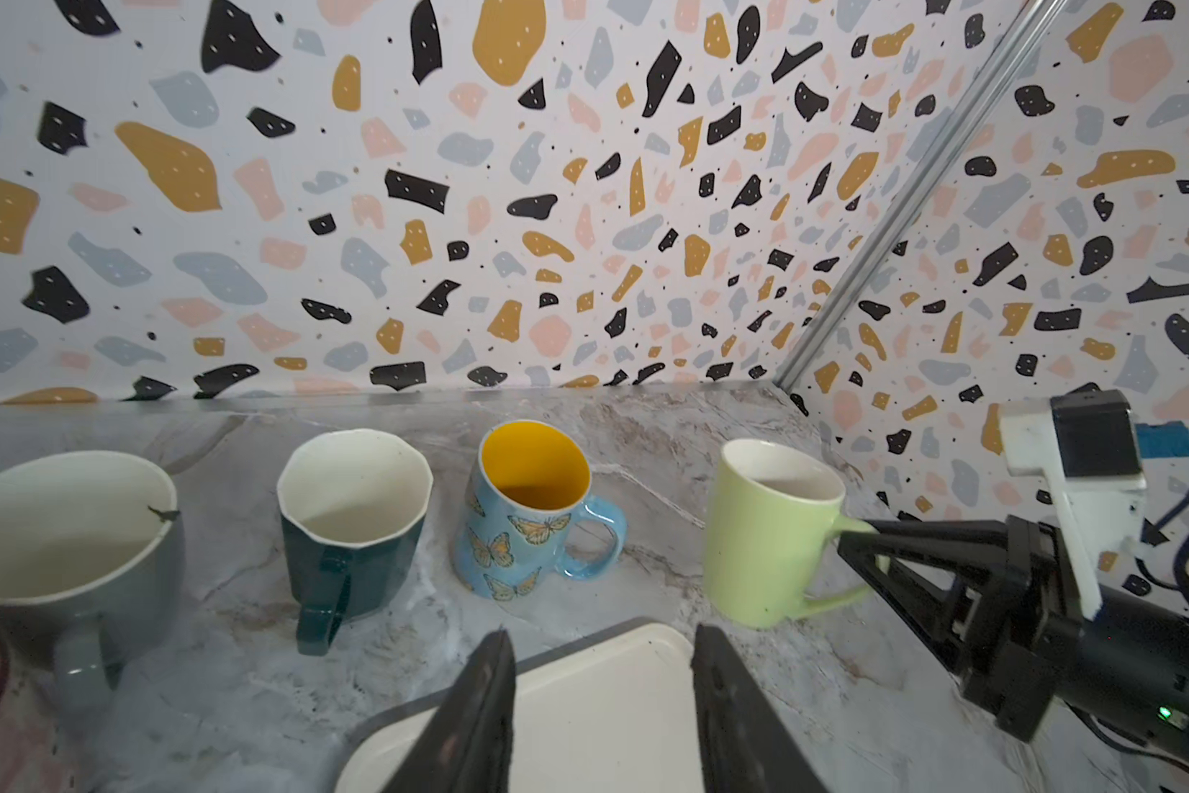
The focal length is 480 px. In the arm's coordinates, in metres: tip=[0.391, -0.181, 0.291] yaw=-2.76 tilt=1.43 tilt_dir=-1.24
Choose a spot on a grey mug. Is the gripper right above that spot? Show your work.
Grey mug: pixel (59, 541)
Going straight down, the gripper lands: below the picture
Offset right in the picture ≈ -0.227 m
Offset up in the picture ≈ 0.119 m
Picture right, in the arm's axes = (cos(yaw), sin(yaw)) = (cos(-2.76), sin(-2.76)) = (-0.928, -0.372)
Picture up, in the arm's axes = (-sin(yaw), cos(yaw)) = (0.372, -0.928)
Move = offset right × picture right + offset up × picture up = -0.227 × (-0.928, -0.372) + 0.119 × (0.372, -0.928) = (0.255, -0.026) m
New position = tip + move = (0.391, -0.181) + (0.255, -0.026) = (0.646, -0.207) m
Distance to move = √(0.255² + (-0.026)²) = 0.256 m
Lined up (within 0.02 m)? 0.256 ≥ 0.02, so no
